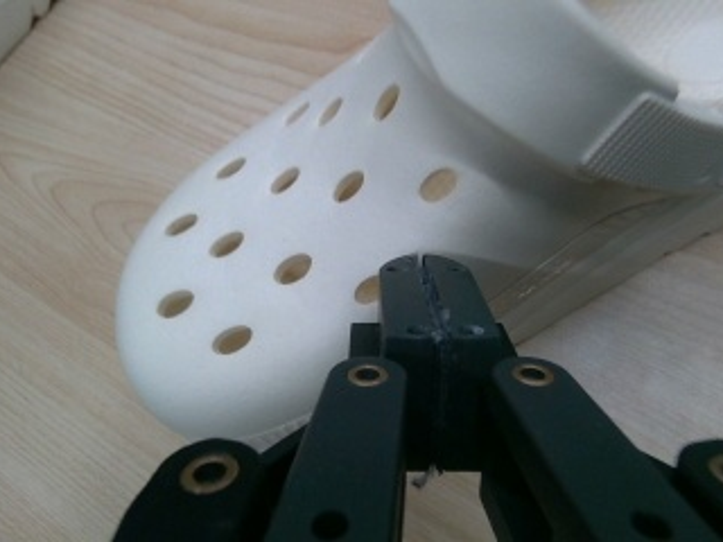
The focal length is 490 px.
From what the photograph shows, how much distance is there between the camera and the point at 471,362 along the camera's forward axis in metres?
0.079

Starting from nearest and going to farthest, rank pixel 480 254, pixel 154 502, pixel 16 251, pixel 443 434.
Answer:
pixel 154 502 → pixel 443 434 → pixel 480 254 → pixel 16 251

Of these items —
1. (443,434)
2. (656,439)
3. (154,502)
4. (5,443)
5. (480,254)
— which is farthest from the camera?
(5,443)

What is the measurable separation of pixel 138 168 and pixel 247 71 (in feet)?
0.228

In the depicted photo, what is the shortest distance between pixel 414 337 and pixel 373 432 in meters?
0.022

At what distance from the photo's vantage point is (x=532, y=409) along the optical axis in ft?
0.214

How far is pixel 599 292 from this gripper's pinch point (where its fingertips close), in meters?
0.084

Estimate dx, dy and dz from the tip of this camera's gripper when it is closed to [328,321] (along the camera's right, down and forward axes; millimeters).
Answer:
(-21, 6, 11)

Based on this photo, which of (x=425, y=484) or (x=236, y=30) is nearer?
(x=425, y=484)

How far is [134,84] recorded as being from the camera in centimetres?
25.5

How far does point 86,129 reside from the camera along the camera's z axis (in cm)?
25.1

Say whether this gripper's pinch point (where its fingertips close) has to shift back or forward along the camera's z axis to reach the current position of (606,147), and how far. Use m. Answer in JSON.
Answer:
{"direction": "back", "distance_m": 0.024}

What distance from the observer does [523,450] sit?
6.2 centimetres

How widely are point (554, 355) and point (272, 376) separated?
0.311 feet

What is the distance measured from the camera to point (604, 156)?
0.089 metres

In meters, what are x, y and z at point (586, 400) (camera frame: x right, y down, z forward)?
(0.031, 0.018, 0.067)

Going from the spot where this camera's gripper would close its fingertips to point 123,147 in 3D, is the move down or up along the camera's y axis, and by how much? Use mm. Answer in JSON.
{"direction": "up", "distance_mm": 66}

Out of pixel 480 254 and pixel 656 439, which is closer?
pixel 480 254

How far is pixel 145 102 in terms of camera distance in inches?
9.78

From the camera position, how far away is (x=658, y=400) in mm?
149

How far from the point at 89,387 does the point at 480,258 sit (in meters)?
0.165

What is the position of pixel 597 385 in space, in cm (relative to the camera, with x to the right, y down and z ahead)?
(7.6, 3.7, 15.5)

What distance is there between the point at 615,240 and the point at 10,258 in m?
0.254

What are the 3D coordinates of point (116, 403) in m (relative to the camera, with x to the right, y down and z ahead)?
(-0.095, 0.051, 0.193)

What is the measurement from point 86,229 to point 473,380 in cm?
20.9

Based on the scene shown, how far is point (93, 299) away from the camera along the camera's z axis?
0.213 m

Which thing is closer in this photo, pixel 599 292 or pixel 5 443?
pixel 599 292
